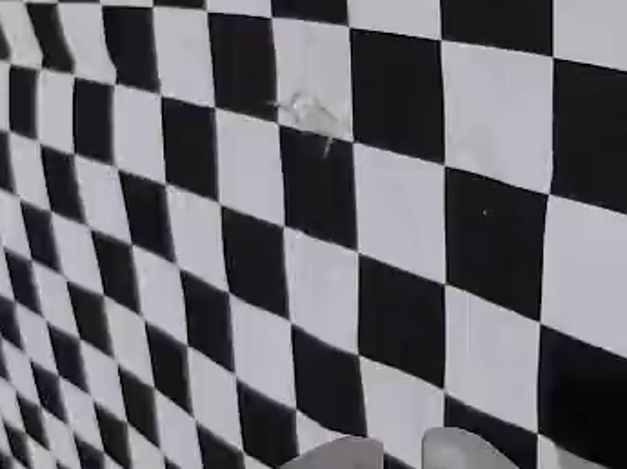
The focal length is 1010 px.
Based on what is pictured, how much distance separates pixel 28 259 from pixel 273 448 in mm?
114

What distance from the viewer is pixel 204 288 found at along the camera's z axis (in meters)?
0.218

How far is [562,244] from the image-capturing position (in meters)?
0.140

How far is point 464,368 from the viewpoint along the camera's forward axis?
0.533ft

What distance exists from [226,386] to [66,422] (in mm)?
110

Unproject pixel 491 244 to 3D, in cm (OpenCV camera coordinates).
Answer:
(2.7, 0.1, 15.0)

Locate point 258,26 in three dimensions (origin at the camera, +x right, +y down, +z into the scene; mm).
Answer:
(-10, -38, 177)

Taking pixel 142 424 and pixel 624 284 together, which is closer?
pixel 624 284

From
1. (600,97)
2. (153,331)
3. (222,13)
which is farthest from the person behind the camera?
(153,331)

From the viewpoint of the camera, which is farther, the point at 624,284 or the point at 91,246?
the point at 91,246

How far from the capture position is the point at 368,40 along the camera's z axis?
0.517ft

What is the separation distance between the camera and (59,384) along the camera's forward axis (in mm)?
304

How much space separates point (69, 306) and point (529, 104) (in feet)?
0.582

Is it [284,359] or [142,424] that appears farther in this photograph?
[142,424]

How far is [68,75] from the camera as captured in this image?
0.784ft

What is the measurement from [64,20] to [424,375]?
12.7 centimetres

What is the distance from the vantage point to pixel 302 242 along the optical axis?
0.186 metres

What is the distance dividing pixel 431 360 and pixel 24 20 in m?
0.149

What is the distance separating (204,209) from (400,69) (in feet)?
0.225

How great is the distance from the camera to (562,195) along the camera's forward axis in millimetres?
137

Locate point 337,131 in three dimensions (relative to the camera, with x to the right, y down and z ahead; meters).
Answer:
(0.004, -0.017, 0.169)

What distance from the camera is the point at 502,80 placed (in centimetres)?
13.9

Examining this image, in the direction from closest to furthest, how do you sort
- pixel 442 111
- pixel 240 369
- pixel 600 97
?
1. pixel 600 97
2. pixel 442 111
3. pixel 240 369
